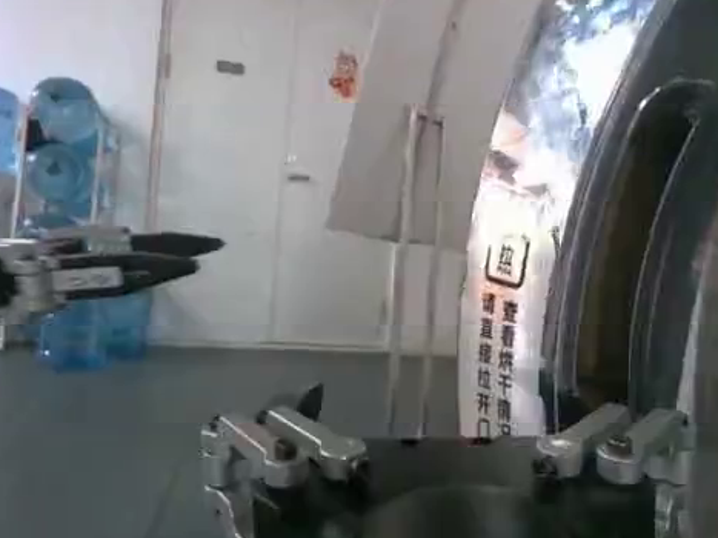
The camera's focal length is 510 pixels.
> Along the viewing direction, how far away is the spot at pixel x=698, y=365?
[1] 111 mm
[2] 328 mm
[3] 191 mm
[3] 191 mm
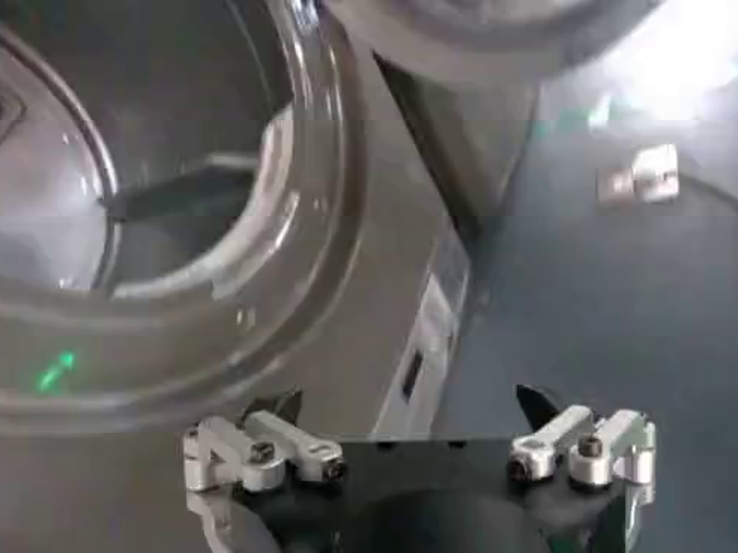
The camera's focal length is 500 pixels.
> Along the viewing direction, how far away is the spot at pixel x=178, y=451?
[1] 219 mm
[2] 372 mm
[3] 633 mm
[2] 372 mm
